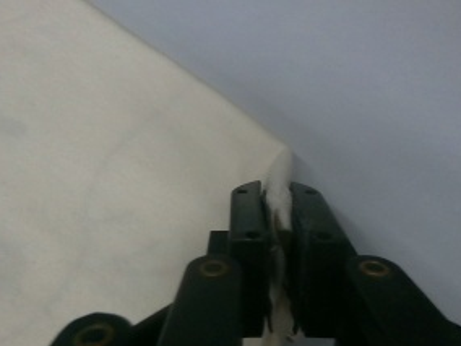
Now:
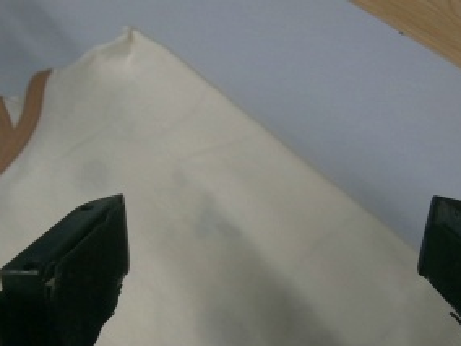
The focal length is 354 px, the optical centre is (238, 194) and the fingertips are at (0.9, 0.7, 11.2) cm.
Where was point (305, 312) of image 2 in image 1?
[111, 223]
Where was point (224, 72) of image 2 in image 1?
out of view
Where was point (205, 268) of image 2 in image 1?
out of view
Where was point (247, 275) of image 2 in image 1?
[31, 184]
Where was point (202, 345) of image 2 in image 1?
out of view
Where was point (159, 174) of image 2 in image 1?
out of view
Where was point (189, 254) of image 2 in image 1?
out of view
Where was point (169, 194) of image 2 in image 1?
out of view
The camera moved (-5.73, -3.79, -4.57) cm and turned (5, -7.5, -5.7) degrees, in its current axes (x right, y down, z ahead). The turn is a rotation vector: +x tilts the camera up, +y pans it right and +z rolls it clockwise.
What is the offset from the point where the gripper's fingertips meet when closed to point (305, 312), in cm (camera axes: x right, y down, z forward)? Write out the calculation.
Same point in image 1: (111, 223)
Lens distortion: small
Without the rotation = (111, 223) rotated by (-5, 7.5, 5.7) degrees = (157, 242)
Parallax in x = 157 - 305 = -148 px
Pixels from centre = 157 - 238 = -81 px
Depth = (focal length * move right - pixels from centre * move ahead) / parallax = (354 * (-5.73) - (-81) * (-4.57)) / (-148) = (-2028.42 - 370.17) / (-148) = -2398.59 / (-148) = 16.2 cm
Right of the camera = (x - centre x) * depth / focal length = (305 - 238) * 16.2 / 354 = 3.1 cm
Down from the camera = (y - centre y) * depth / focal length = (312 - 194) * 16.2 / 354 = 5.4 cm
Offset = (right, down, depth) - fingertips = (3.1, 5.4, 16.2) - (0.9, 0.7, 11.2) = (2.2, 4.7, 5.0) cm
Would closing now pinch that exact spot? no
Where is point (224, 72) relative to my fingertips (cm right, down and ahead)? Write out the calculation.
Same point in image 1: out of view, so can't triangulate
Estimated depth ≈ 23.3 cm
Right of the camera = (x - centre x) * depth / focal length = (224 - 238) * 23.3 / 354 = -0.9 cm
Down from the camera = (y - centre y) * depth / focal length = (72 - 194) * 23.3 / 354 = -8.0 cm
Offset = (right, down, depth) - fingertips = (-0.9, -8.0, 23.3) - (0.9, 0.7, 11.2) = (-1.8, -8.7, 12.1) cm
Would closing now pinch that exact spot? no
